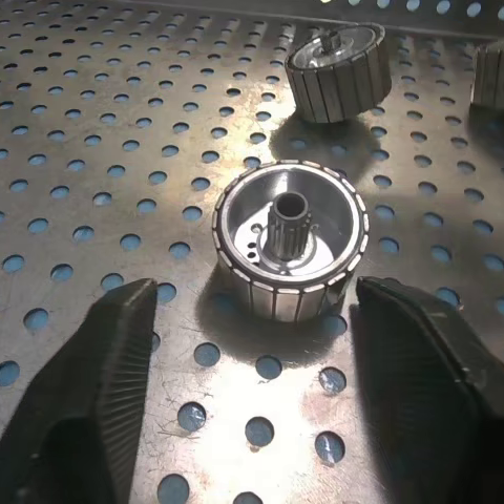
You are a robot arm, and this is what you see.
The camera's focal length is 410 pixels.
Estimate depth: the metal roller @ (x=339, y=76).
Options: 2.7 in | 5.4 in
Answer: 5.4 in
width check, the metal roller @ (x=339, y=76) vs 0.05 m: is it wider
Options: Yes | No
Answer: No
